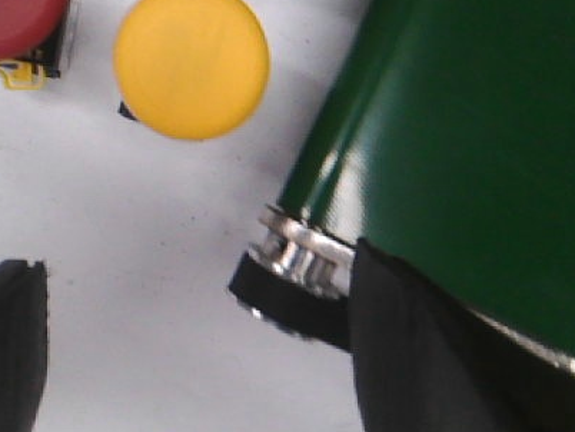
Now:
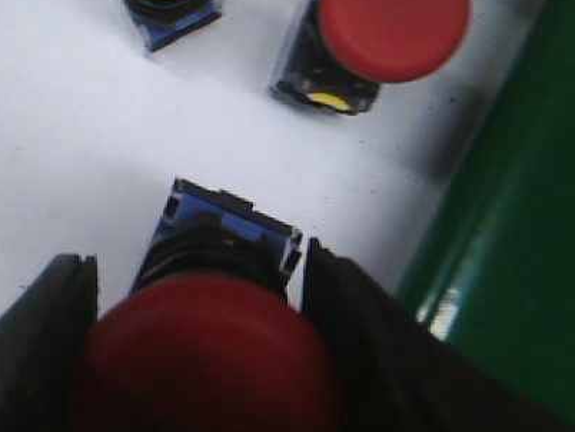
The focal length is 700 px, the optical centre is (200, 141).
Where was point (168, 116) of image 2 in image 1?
out of view
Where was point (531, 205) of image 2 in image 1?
[441, 22]
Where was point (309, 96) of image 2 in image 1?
out of view
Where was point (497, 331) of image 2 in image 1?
[404, 149]
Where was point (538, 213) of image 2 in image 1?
[448, 31]
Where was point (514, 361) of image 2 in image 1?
[420, 177]
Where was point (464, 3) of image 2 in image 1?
out of view
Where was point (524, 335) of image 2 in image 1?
[431, 152]
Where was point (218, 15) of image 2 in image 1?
out of view
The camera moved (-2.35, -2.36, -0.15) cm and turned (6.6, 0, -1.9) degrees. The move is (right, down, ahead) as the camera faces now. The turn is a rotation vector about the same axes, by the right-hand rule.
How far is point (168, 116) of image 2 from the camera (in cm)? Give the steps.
Same point in image 1: out of view, so can't triangulate
Depth by eye ≈ 24.5 cm
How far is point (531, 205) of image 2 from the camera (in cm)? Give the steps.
Same point in image 1: (441, 22)
Lens distortion: small
Corrected for the turn = (441, 22) rotated by (-6.6, 0, 1.9) degrees = (441, 112)
Shift in y = 112 − 205 = -93 px
Pixels from centre = 112 − 141 = -29 px
Depth = (focal length × move down − pixels from centre × move ahead) / shift = (700 × (-2.36) − (-29) × (-0.15)) / (-93) = (-1652 − 4.35) / (-93) = -1656.35 / (-93) = 17.8 cm
